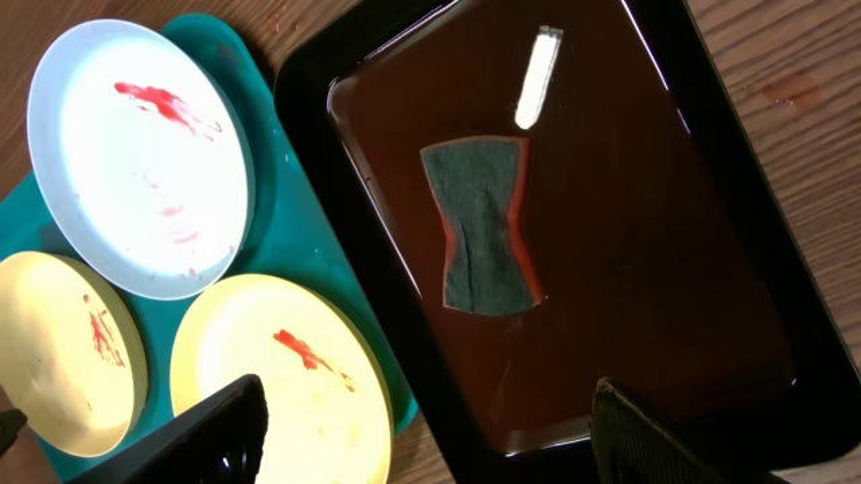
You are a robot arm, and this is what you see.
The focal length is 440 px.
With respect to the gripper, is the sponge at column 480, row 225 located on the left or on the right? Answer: Right.
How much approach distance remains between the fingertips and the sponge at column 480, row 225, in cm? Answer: 13.3 centimeters.
